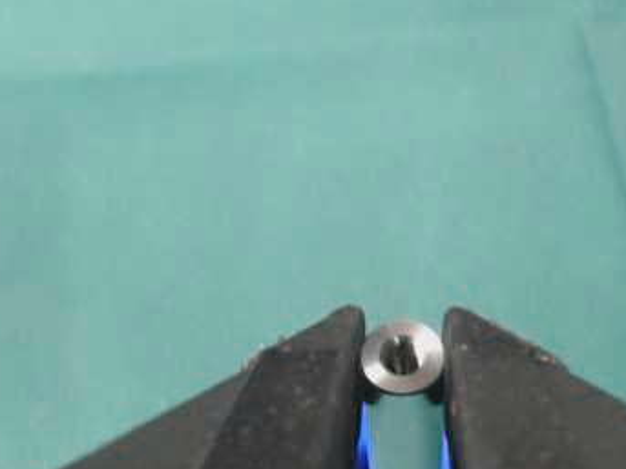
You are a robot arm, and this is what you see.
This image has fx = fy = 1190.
Input: Distance of the spot at pixel <539, 407> from the lens, in cm?
Output: 11.2
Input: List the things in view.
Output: Two dark gripper fingers with bits of blue on them, a round silver metal part with a hole in it, and a green surface are in view.
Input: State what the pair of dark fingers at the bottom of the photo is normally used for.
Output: They are normally used to grip and hold objects.
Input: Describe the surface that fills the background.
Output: It is a plain green or teal surface that looks like cloth, with a few faint creases.
Input: Depth comparison between the point located at <400, 393> and the spot at pixel <75, 292>: which is farther?
Output: spot at pixel <75, 292>
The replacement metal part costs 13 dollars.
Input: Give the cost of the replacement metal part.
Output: 13 dollars
